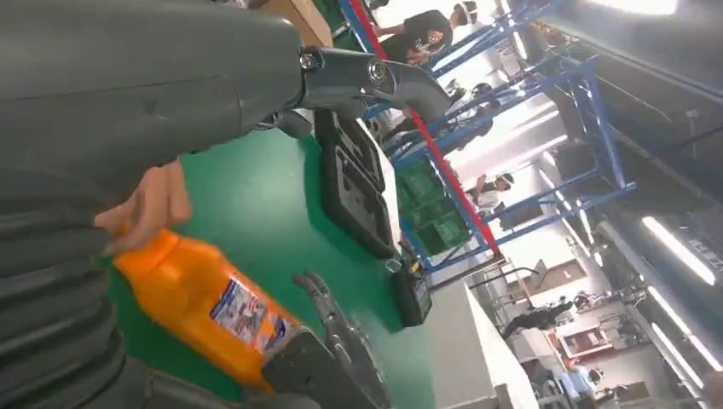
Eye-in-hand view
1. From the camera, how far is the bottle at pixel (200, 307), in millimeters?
about 307 mm
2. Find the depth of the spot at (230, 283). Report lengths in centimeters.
about 33.6 cm
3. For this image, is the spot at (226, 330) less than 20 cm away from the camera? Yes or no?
no
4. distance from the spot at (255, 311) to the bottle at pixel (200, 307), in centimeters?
about 5.5 cm
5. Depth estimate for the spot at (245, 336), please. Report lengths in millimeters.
about 330 mm
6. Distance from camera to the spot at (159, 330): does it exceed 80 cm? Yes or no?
no
